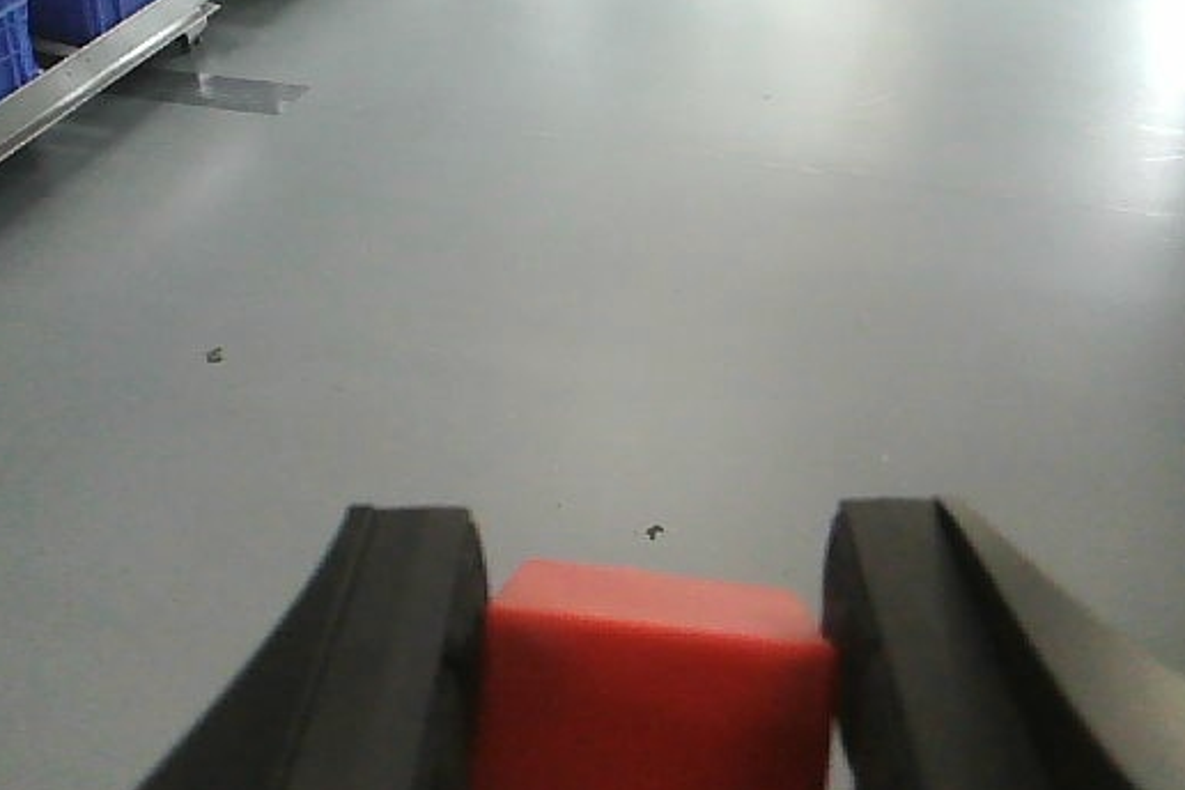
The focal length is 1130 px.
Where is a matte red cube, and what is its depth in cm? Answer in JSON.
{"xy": [657, 708], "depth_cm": 10.5}
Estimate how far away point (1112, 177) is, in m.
2.049
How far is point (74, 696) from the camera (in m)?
1.255
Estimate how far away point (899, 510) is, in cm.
12.0
